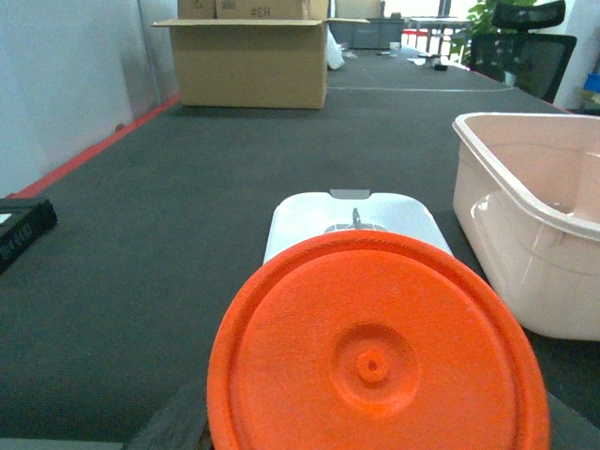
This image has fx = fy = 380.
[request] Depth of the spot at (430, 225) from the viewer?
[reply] approx. 541 mm
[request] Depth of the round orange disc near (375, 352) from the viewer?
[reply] approx. 67 mm
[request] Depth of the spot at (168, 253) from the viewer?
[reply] approx. 514 mm
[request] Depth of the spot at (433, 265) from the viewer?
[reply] approx. 69 mm
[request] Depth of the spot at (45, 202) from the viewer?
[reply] approx. 553 mm
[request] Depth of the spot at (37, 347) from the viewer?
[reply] approx. 378 mm
